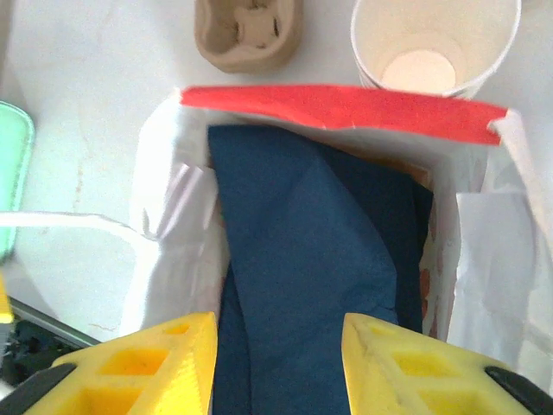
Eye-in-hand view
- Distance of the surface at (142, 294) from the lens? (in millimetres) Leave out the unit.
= 135
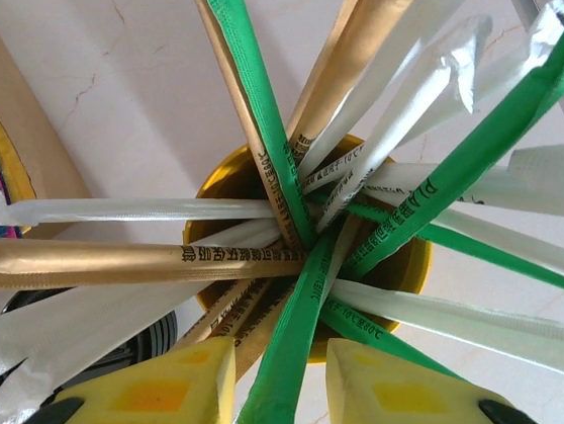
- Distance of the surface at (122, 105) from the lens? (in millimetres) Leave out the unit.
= 277
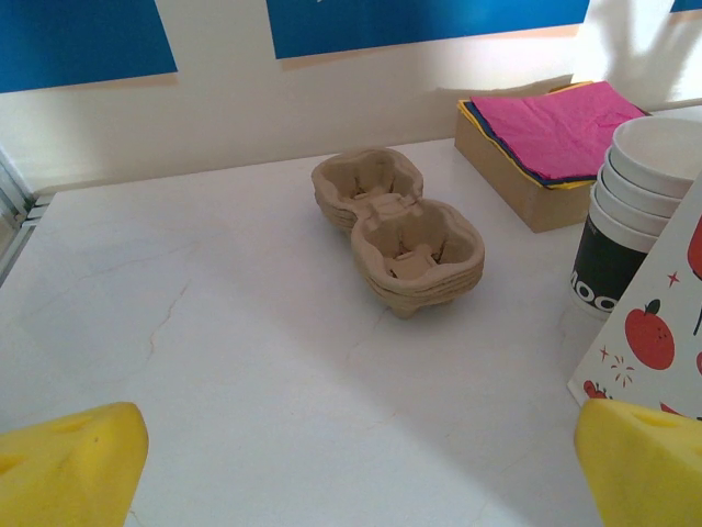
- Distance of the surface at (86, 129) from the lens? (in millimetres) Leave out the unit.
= 566
